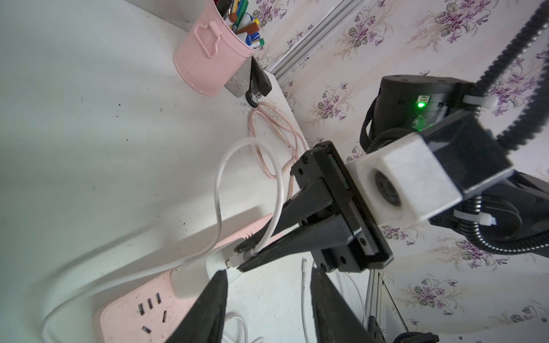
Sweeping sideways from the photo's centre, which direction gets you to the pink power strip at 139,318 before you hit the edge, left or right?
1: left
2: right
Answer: 1
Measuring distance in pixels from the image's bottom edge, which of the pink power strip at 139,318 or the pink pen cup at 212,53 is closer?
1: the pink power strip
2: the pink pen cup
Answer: 1
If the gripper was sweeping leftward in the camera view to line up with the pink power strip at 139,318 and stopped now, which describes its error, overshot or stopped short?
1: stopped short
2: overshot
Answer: 1
